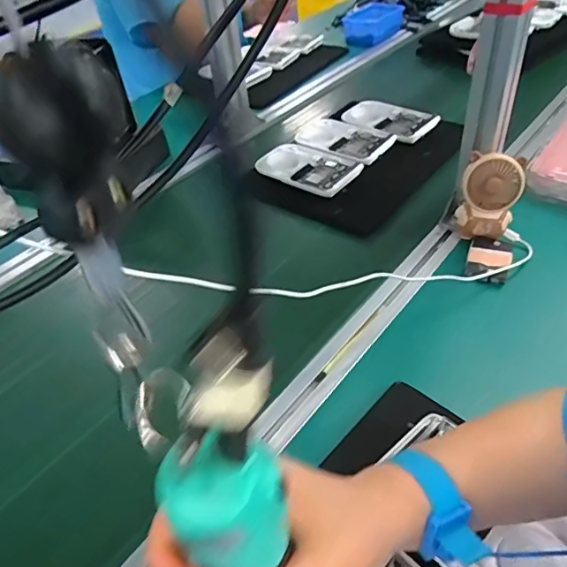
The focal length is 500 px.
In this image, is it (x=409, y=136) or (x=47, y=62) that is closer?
(x=47, y=62)

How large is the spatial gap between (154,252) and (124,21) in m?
0.612

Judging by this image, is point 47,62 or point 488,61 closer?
point 488,61

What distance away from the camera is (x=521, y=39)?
1.677 feet

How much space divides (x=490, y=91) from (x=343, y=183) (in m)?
0.231

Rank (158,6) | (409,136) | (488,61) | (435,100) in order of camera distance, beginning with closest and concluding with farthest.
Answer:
(488,61) → (409,136) → (158,6) → (435,100)

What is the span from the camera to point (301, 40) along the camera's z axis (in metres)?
1.158

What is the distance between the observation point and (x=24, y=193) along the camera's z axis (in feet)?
2.677

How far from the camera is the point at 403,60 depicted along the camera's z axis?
111.6cm

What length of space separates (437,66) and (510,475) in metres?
1.004

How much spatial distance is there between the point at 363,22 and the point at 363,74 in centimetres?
11.2

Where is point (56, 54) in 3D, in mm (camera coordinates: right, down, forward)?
(-309, -312, 688)

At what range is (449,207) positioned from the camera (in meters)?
0.666

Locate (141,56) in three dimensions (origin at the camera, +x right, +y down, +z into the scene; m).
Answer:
(-0.298, -0.479, 1.061)

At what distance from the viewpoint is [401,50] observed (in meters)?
1.098

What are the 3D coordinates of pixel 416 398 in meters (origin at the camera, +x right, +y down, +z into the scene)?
(0.126, 0.109, 0.471)

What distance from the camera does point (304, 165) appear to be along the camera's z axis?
2.554 ft

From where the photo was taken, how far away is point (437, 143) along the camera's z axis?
0.777 m

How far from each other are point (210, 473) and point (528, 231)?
0.575m

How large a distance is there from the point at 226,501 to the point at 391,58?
1154 millimetres

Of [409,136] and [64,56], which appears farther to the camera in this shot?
[409,136]

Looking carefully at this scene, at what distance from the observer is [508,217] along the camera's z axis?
61.3cm

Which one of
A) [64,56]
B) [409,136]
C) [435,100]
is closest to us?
[64,56]
